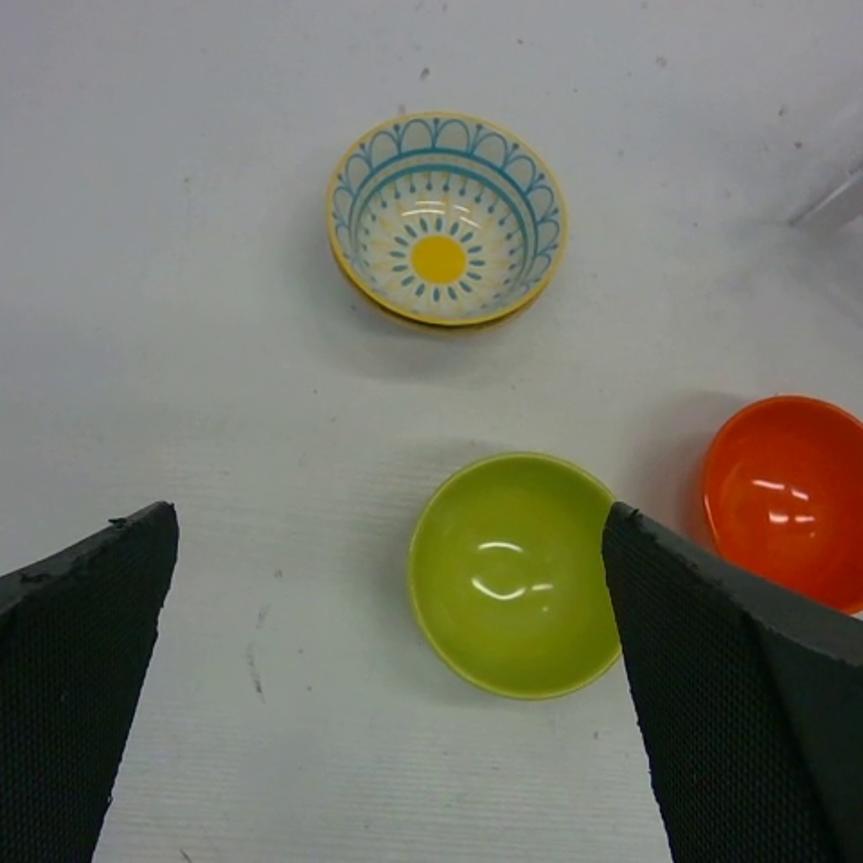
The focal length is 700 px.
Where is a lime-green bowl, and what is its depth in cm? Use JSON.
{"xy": [507, 576], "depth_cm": 35.7}
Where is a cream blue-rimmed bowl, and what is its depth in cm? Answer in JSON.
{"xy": [443, 207], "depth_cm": 39.8}
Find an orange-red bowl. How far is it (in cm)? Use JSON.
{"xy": [802, 489], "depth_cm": 38.1}
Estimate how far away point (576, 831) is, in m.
0.348
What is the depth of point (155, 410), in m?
0.372
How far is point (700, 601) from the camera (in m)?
0.098
